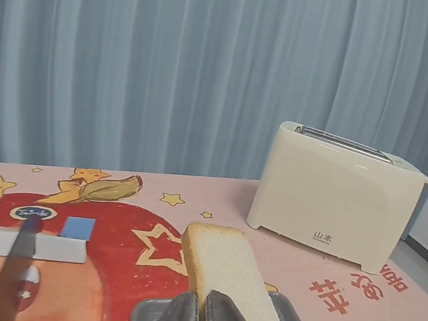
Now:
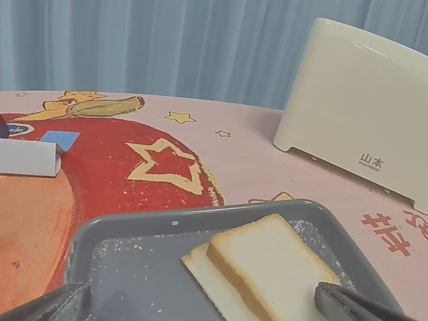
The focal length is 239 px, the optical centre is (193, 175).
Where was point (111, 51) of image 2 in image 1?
[108, 111]
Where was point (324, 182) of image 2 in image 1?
[284, 255]
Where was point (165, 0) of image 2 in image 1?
[157, 66]
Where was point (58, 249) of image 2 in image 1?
[97, 320]
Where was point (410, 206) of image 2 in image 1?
[358, 268]
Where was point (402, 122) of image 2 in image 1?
[346, 208]
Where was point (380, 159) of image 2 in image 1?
[329, 235]
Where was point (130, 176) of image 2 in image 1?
[138, 261]
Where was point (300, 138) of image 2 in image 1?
[266, 219]
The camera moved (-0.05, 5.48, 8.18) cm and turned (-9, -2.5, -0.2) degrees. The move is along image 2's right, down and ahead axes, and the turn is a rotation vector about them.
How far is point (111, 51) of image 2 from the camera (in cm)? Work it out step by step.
In image 1: (108, 111)
Lens distortion: too large to triangulate
Depth ~ 74.8 cm
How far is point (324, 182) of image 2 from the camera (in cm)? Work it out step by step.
In image 1: (284, 255)
Lens distortion: too large to triangulate
Depth ~ 23.5 cm
